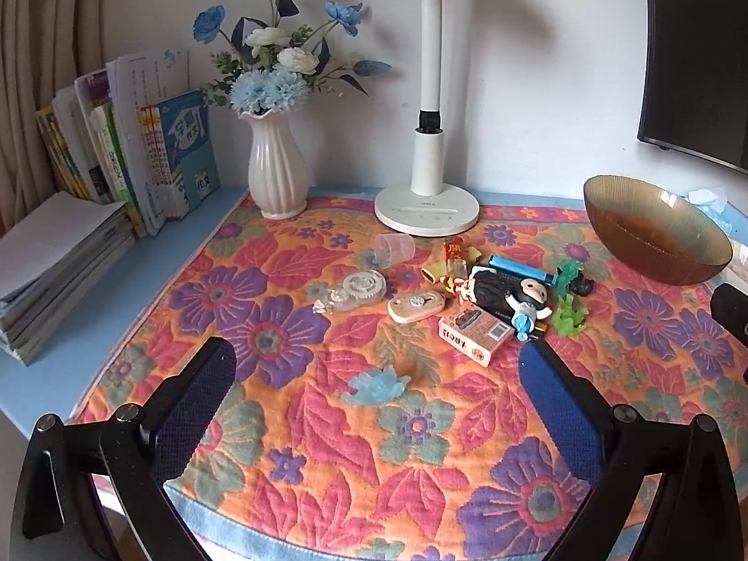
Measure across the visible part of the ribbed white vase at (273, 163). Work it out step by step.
Real size ≈ 8.2 cm
Edges: (248, 167), (304, 160)
Apparent size = √((304 − 248)² + (167 − 160)²) = 56 px
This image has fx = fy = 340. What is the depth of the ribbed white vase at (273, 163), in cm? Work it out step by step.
Depth = focal length × real size ÷ apparent size = 340 × 8.2 ÷ 56 = 49.8 cm
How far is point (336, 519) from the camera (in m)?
0.16
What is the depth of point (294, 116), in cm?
55.9
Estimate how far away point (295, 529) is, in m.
0.15
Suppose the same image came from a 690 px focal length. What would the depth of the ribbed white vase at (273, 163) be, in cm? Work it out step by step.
Depth = focal length × real size ÷ apparent size = 690 × 8.2 ÷ 56 = 101.0 cm
